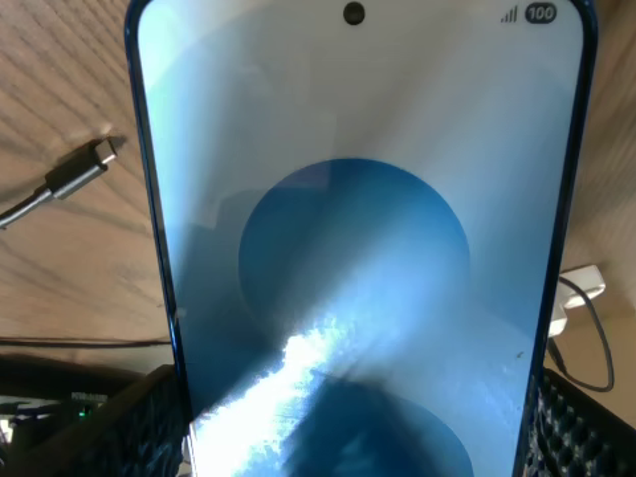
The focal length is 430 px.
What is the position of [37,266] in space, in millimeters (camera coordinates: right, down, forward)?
(-151, 16, 248)

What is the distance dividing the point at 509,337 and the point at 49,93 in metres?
0.16

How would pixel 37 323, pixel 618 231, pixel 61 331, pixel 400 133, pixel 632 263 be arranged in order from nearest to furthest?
pixel 400 133, pixel 37 323, pixel 61 331, pixel 618 231, pixel 632 263

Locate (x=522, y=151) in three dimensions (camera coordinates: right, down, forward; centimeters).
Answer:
(3.4, -1.5, 6.9)

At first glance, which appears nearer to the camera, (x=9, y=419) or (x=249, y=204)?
(x=249, y=204)

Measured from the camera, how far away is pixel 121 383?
472mm

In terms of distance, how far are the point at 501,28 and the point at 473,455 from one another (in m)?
0.08

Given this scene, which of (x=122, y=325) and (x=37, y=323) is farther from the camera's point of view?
(x=122, y=325)

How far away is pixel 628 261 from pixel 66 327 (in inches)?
22.16

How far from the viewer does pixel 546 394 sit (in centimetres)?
7.9

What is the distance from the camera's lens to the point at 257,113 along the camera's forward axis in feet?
0.24

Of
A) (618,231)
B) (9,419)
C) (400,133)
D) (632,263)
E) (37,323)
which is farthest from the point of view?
(632,263)

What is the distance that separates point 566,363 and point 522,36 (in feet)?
2.90

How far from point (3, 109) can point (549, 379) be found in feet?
0.59

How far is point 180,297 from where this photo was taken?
8.6 centimetres

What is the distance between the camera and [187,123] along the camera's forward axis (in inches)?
2.96

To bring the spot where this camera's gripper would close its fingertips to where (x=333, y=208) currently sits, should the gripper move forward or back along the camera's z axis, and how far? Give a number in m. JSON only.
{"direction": "back", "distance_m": 0.018}

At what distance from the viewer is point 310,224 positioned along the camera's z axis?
0.08m

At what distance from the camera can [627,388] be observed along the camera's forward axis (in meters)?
0.73

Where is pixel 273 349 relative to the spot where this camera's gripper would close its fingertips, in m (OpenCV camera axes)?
(-0.017, -0.012, -0.008)

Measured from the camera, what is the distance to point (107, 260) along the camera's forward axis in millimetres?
255

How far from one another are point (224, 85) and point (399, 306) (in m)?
0.05

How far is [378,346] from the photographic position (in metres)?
0.08

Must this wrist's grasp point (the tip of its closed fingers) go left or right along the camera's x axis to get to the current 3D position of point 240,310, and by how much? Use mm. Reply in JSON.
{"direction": "left", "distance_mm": 23}

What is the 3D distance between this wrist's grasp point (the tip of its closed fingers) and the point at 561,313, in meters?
0.42

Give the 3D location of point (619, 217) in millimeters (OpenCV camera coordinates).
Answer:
(258, -18, 342)

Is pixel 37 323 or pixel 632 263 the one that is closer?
pixel 37 323
